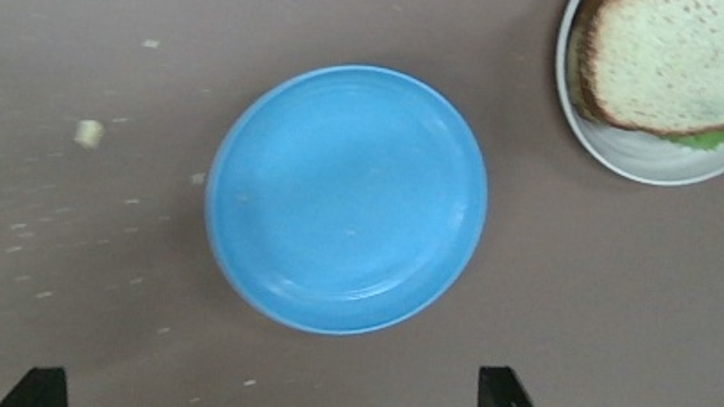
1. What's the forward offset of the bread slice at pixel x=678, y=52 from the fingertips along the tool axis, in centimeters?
31.5 cm
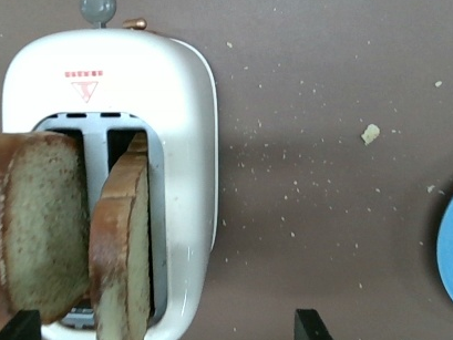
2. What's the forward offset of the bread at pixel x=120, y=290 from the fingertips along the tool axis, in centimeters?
4.4 cm
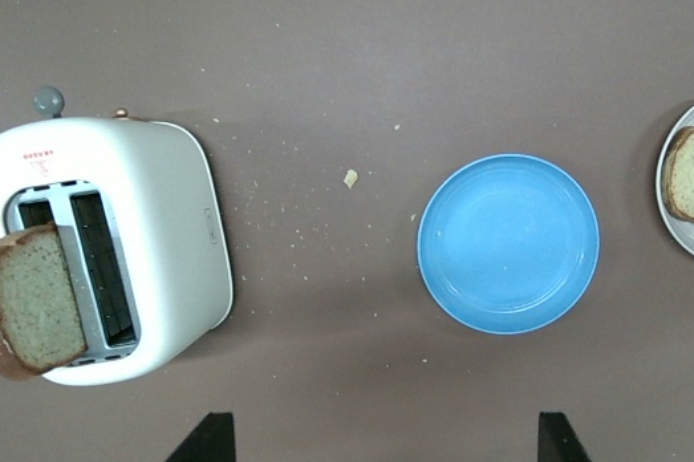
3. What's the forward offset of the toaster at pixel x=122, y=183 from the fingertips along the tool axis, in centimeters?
25.1 cm
